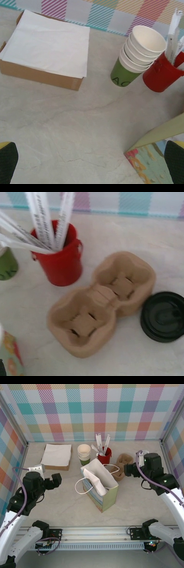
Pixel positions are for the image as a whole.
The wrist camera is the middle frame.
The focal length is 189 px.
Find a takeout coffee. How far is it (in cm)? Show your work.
Location: (166, 316)
Opposite edges: (162, 342), (171, 291)
Size in pixels = √((171 − 162)² + (342 − 291)²) = 52 px
Physical size ≈ 9.4 cm
Depth = focal length × physical size / size in pixels = 189 × 9.4 / 52 = 34.2 cm
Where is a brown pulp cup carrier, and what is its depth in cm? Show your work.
Location: (101, 307)
Opposite edges: (60, 343), (143, 260)
Size in pixels = √((143 − 60)² + (343 − 260)²) = 117 px
Physical size ≈ 21.3 cm
Depth = focal length × physical size / size in pixels = 189 × 21.3 / 117 = 34.4 cm
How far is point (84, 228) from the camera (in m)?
0.53
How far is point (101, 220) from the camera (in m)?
0.54
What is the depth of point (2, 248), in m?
0.38
